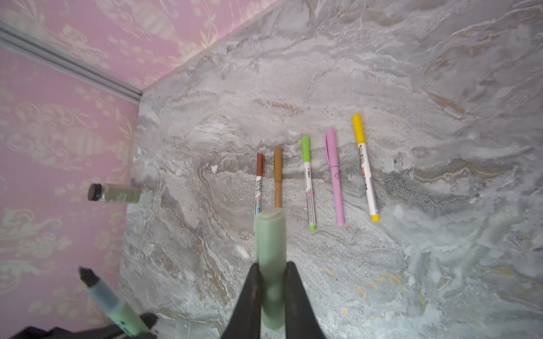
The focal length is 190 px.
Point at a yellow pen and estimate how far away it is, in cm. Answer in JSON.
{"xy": [357, 119], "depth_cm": 27.8}
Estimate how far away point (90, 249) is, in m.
0.558
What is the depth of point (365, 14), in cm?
31.3
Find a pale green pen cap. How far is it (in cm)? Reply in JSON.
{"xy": [306, 151], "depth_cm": 31.2}
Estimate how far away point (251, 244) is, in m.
0.345
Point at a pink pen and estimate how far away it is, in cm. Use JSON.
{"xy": [331, 144], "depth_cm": 29.2}
